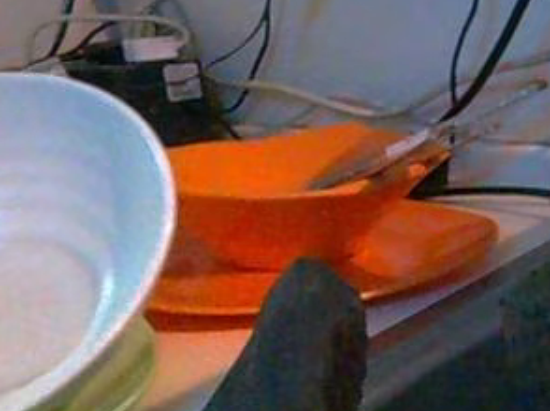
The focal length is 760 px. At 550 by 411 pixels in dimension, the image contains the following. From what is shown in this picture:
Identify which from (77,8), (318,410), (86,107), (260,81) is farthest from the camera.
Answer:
(77,8)

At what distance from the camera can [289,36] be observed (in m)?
0.683

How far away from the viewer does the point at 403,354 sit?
1.062ft

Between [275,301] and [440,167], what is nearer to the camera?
[275,301]

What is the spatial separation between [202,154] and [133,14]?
408mm

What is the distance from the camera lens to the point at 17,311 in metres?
0.309

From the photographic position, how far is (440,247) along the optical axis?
1.343 ft

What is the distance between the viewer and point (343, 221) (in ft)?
1.303

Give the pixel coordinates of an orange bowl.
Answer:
(272, 206)

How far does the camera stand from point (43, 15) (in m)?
0.865

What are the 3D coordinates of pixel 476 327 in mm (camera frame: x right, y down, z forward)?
(95, 58, 341)

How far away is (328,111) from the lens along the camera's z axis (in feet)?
2.137

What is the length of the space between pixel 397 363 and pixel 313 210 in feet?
0.323

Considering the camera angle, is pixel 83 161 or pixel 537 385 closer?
pixel 537 385

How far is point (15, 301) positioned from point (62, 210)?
0.041m

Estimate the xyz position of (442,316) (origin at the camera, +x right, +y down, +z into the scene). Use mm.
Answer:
(82, 54, 353)

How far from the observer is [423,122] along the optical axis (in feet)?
1.839

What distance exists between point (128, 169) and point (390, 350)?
0.447ft
